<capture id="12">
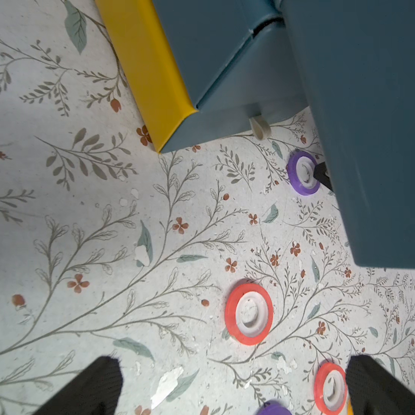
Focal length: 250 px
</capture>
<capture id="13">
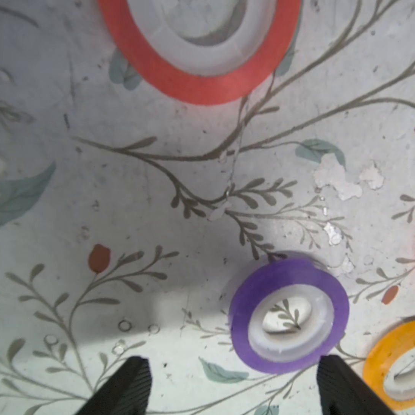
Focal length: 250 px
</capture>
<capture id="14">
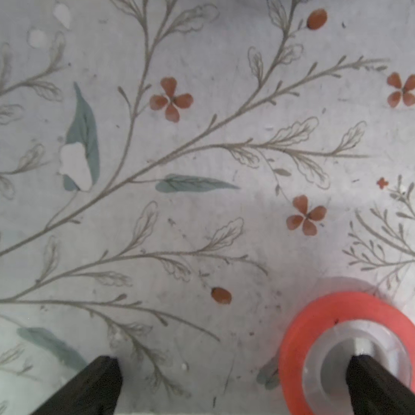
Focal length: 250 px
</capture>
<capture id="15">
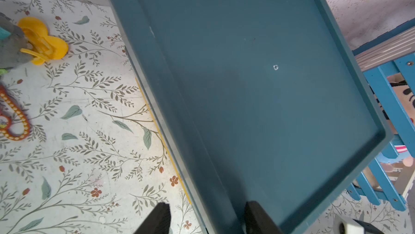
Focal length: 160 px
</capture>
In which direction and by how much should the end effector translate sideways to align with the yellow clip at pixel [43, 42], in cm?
28.4 centimeters to the left.
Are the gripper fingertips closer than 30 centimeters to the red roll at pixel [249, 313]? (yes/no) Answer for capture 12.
Yes.
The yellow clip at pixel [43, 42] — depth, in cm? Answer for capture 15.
About 26.3 centimeters.
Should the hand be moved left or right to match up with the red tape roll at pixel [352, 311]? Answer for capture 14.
Right.
